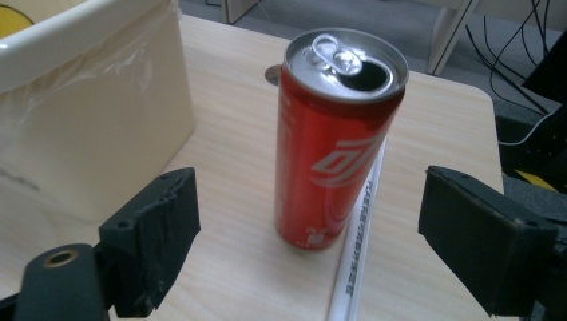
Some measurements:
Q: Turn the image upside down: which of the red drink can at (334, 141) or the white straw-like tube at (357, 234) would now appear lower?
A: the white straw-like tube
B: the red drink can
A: B
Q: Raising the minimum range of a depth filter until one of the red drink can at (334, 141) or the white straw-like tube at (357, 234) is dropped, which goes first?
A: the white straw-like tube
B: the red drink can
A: B
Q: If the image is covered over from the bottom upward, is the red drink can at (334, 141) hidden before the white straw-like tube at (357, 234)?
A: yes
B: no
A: B
